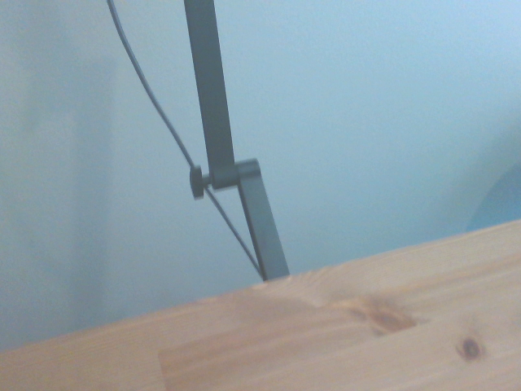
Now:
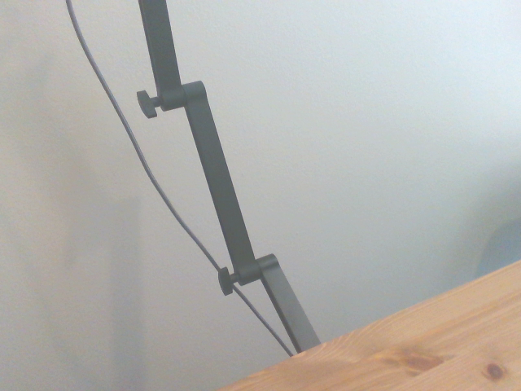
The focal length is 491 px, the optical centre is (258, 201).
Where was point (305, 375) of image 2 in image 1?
[260, 311]
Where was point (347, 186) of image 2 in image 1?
[356, 97]
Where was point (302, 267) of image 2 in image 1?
[288, 178]
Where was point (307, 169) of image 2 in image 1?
[314, 69]
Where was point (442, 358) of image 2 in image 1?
[415, 321]
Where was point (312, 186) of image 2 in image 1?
[316, 89]
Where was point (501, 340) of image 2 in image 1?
[486, 311]
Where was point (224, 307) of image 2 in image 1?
[196, 207]
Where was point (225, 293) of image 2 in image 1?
[195, 195]
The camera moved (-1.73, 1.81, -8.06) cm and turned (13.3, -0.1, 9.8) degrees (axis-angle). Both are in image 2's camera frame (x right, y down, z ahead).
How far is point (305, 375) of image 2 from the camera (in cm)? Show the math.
Same point in image 1: (260, 311)
Lens distortion: small
With the camera's turn undone = (260, 311) rotated by (-13.3, 0.1, -9.8) degrees = (292, 437)
Shift in y = 437 − 375 = 62 px
Pixels from centre = 437 − 201 = 236 px
Depth = (focal length × move down − pixels from centre × move ahead) / shift = (491 × 1.81 − 236 × (-8.06)) / 62 = (888.71 − (-1902.16)) / 62 = 2790.87 / 62 = 45.0 cm
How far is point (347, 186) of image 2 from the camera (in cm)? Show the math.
Same point in image 1: (356, 97)
Lens distortion: small
With the camera's turn undone = (356, 97) rotated by (-13.3, 0.1, -9.8) degrees = (345, 197)
Shift in y = 197 − 186 = 11 px
Pixels from centre = 197 − 201 = -4 px
Depth = (focal length × move down − pixels from centre × move ahead) / shift = (491 × 1.81 − (-4) × (-8.06)) / 11 = (888.71 − 32.24) / 11 = 856.47 / 11 = 77.9 cm
